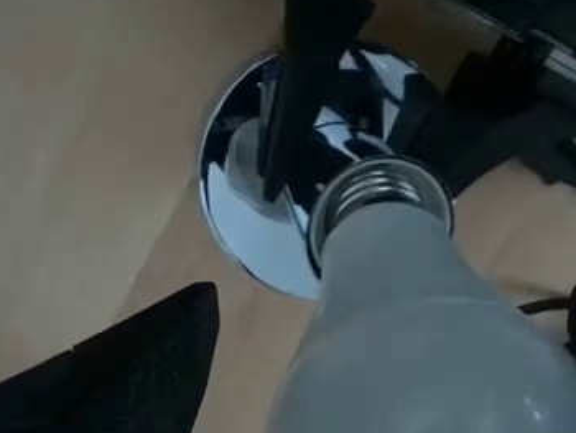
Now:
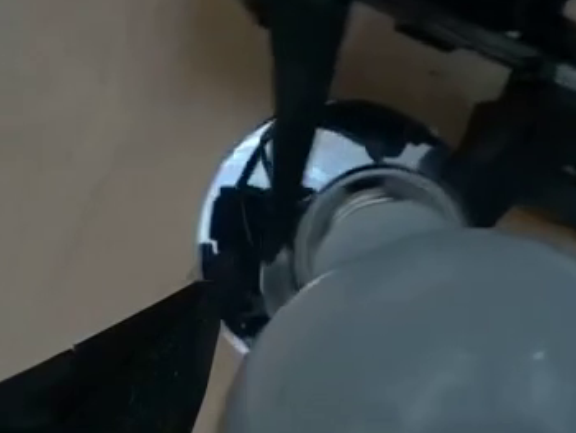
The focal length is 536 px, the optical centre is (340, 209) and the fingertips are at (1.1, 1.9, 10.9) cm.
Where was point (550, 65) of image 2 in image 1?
[545, 48]
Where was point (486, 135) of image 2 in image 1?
[474, 95]
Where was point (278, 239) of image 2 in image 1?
[282, 181]
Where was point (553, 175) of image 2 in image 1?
[530, 142]
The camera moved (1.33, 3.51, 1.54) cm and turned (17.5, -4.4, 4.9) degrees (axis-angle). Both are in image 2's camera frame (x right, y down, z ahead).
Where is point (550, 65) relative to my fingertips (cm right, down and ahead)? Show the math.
In image 1: (545, 48)
Lens distortion: small
Corrected for the turn = (545, 48) rotated by (-17.5, 4.4, -4.9) degrees = (575, 196)
Parallax in y = 196 - 65 = 131 px
Pixels from centre = 196 - 209 = -13 px
Depth = (focal length × move down - pixels from centre × move ahead) / parallax = (536 × 3.51 - (-13) × 1.54) / 131 = (1881.36 - (-20.02)) / 131 = 1901.38 / 131 = 14.5 cm
Right of the camera = (x - centre x) × depth / focal length = (550 - 340) × 14.5 / 536 = 5.7 cm
Down from the camera = (y - centre y) × depth / focal length = (65 - 209) × 14.5 / 536 = -3.9 cm
Offset = (right, down, depth) - fingertips = (5.7, -3.9, 14.5) - (1.1, 1.9, 10.9) = (4.6, -5.8, 3.6) cm
Between the fingers? no
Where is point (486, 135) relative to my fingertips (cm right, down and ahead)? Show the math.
In image 1: (474, 95)
Lens distortion: small
Corrected for the turn = (474, 95) rotated by (-17.5, 4.4, -4.9) degrees = (512, 247)
Parallax in y = 247 - 135 = 112 px
Pixels from centre = 247 - 209 = 38 px
Depth = (focal length × move down - pixels from centre × move ahead) / parallax = (536 × 3.51 - 38 × 1.54) / 112 = (1881.36 - 58.52) / 112 = 1822.84 / 112 = 16.3 cm
Right of the camera = (x - centre x) × depth / focal length = (486 - 340) × 16.3 / 536 = 4.4 cm
Down from the camera = (y - centre y) × depth / focal length = (135 - 209) × 16.3 / 536 = -2.3 cm
Offset = (right, down, depth) - fingertips = (4.4, -2.3, 16.3) - (1.1, 1.9, 10.9) = (3.3, -4.2, 5.4) cm
Between the fingers? no
